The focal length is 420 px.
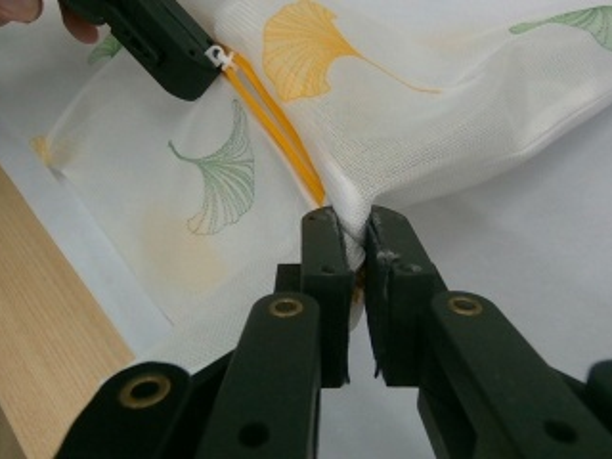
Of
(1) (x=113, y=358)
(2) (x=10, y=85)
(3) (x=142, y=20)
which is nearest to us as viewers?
(3) (x=142, y=20)

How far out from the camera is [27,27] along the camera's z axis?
0.958 ft

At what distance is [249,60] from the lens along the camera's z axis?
0.477 feet

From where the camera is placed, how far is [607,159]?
15.5cm

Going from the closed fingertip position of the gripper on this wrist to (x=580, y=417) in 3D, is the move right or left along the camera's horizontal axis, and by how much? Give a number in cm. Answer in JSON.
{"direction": "right", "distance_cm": 1.8}

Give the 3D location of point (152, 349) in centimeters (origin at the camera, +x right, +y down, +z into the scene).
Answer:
(-6.1, 4.8, 16.9)

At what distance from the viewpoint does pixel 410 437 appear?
0.138 meters

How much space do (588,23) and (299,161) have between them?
135 millimetres

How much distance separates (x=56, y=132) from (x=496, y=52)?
0.230m

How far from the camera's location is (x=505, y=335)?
0.061 m

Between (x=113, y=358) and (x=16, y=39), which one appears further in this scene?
(x=16, y=39)

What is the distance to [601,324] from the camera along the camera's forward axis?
5.34 inches

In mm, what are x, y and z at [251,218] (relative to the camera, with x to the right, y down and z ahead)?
(-23, -5, 180)

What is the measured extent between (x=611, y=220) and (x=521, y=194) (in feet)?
0.106

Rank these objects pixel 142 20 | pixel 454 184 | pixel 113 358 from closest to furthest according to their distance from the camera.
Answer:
pixel 454 184, pixel 142 20, pixel 113 358

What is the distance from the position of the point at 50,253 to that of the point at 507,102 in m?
0.227

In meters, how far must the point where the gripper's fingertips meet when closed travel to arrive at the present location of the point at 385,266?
0.033

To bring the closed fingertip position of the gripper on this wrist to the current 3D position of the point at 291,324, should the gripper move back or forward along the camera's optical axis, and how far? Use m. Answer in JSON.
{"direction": "back", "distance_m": 0.045}

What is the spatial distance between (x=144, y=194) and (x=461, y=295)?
0.175 meters

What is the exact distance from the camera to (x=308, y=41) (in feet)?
0.446

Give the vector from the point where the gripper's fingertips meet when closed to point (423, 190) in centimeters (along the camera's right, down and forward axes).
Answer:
(2.1, -1.8, 1.3)

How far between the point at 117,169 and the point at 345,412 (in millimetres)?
163

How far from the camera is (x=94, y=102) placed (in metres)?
0.236

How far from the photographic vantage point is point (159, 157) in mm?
210

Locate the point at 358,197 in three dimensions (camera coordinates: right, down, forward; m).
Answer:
(0.013, -0.008, 0.101)

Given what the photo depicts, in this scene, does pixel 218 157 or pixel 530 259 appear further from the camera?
pixel 218 157

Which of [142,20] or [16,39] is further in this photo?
[16,39]
